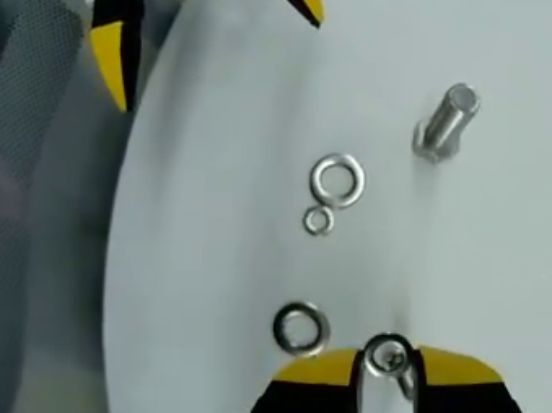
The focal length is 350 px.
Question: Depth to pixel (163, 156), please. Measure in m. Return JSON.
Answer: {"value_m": 0.253}

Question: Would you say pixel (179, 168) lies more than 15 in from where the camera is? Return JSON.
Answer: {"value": false}

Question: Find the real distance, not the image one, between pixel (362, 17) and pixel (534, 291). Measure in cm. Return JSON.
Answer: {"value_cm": 24.7}

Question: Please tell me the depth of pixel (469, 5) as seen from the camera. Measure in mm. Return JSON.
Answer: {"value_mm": 224}

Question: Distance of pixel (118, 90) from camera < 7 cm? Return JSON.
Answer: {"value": false}

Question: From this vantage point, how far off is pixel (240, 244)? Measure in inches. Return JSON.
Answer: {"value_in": 9.0}

